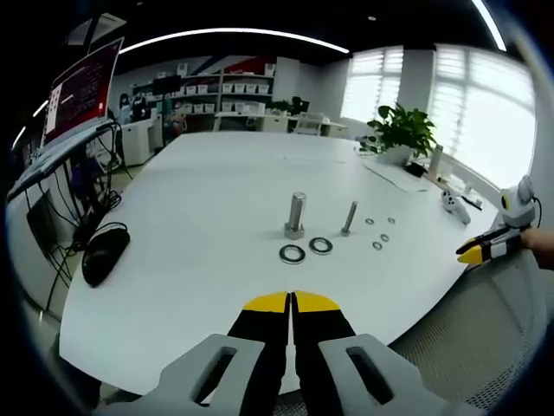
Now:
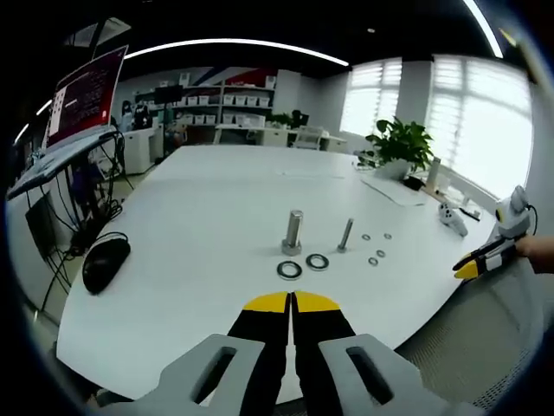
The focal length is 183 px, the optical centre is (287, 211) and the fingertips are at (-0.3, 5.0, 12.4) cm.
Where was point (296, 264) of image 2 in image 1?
[299, 247]
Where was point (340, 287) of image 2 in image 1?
[343, 272]
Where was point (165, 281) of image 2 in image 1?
[165, 269]
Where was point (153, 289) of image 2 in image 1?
[153, 278]
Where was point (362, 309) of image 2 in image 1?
[365, 296]
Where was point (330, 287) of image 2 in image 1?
[333, 272]
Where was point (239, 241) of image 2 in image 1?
[240, 226]
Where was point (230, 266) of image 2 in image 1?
[231, 252]
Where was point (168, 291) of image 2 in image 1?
[168, 280]
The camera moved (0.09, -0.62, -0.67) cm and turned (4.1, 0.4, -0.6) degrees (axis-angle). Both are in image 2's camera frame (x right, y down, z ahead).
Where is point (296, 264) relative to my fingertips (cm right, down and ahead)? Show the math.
Match in image 1: (299, 247)
Lens distortion: small
With the camera's turn undone = (299, 247) rotated by (-4.1, -0.4, 0.6) degrees = (297, 261)
Parallax in y = 261 − 264 = -3 px, too small to triangulate
Depth ≈ 26.7 cm
Right of the camera ≈ 1.4 cm
Down from the camera ≈ 7.9 cm
From the fingertips = (right, down, depth) − fingertips = (1.4, 7.9, 26.7) − (-0.3, 5.0, 12.4) = (1.7, 2.9, 14.3) cm
If I closed now, would that point be between the fingertips? no
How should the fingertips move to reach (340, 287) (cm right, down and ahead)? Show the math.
Match in image 1: (343, 272)
Lens distortion: small
With the camera's turn undone = (343, 272) rotated by (-4.1, -0.4, 0.6) degrees = (342, 287)
Parallax in x = 342 − 340 = 2 px, too small to triangulate
Depth ≈ 23.4 cm
Right of the camera ≈ 7.5 cm
Down from the camera ≈ 10.7 cm
From the fingertips = (right, down, depth) − fingertips = (7.5, 10.7, 23.4) − (-0.3, 5.0, 12.4) = (7.8, 5.7, 11.0) cm
If I closed now, would that point be between the fingertips? no
